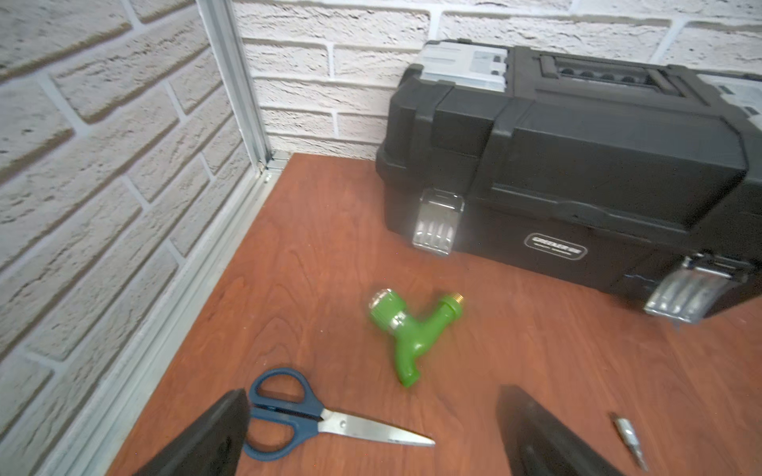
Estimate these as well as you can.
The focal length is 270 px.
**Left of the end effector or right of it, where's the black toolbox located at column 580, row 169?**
Right

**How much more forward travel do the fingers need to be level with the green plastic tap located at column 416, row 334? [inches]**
5.4 inches

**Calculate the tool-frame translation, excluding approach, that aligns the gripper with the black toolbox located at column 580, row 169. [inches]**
Right 7.2 inches, then up 1.5 inches

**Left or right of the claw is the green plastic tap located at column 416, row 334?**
Right

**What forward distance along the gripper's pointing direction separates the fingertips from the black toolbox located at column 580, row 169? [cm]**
17.6 centimetres

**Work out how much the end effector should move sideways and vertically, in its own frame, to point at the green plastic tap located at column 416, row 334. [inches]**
Right 1.6 inches, then down 4.1 inches

